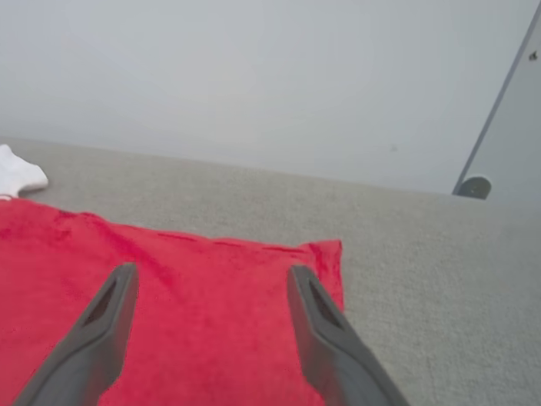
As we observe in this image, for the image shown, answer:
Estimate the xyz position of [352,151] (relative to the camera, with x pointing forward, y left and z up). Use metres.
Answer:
(0.586, -0.117, 0.075)

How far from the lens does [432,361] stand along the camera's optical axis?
24.1 centimetres

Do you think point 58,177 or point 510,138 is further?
point 510,138

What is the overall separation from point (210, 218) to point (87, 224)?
0.101m

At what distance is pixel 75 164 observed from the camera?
1.246ft

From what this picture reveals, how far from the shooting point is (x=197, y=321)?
0.236 metres

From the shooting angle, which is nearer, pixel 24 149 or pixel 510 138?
pixel 24 149

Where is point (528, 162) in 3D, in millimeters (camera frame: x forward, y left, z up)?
(564, -342, 54)

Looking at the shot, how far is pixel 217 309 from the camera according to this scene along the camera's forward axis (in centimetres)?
24.4

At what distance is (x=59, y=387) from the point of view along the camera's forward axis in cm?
6.3

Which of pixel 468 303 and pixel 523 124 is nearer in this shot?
pixel 468 303

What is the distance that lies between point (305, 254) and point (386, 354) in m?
0.084

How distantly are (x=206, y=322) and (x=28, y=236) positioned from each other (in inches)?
6.36

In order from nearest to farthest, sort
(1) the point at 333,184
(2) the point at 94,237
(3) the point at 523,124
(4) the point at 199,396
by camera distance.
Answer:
(4) the point at 199,396
(2) the point at 94,237
(1) the point at 333,184
(3) the point at 523,124

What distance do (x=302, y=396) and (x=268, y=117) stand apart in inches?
16.74

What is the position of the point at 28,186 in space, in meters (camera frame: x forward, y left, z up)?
(0.324, 0.224, 0.016)

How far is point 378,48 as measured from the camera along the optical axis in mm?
495

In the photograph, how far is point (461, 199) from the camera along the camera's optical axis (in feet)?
1.295

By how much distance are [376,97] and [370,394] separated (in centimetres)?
50.5

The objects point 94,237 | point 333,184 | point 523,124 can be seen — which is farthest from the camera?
point 523,124

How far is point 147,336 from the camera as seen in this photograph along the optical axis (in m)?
0.224

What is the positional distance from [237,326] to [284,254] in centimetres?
7.1

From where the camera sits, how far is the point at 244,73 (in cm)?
53.0
